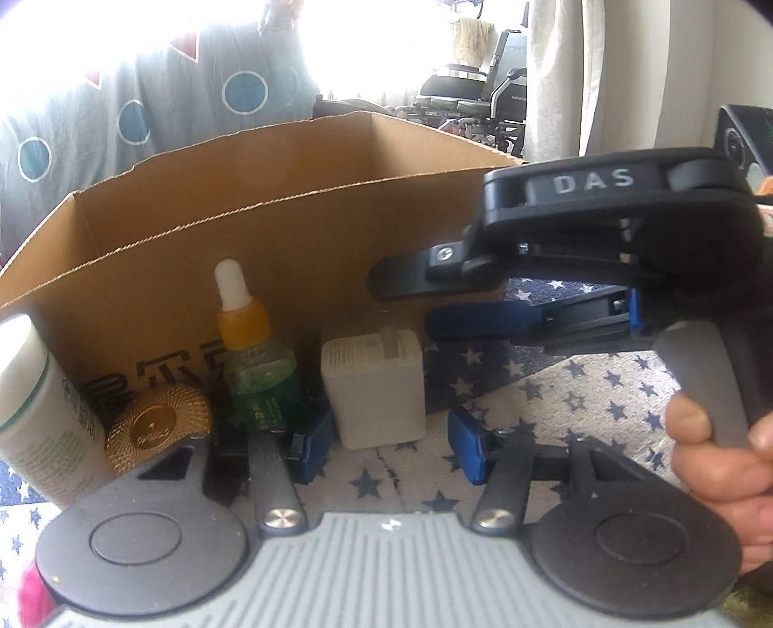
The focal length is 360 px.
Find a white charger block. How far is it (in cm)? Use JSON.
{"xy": [375, 391], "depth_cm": 15.1}
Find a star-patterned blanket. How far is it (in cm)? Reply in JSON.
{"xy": [556, 400], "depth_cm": 19.2}
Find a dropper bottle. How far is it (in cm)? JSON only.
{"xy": [256, 357], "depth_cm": 13.8}
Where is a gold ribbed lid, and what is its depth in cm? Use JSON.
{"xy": [154, 424], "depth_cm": 13.1}
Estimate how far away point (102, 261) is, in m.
0.106
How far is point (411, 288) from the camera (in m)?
0.136
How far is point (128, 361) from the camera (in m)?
0.137
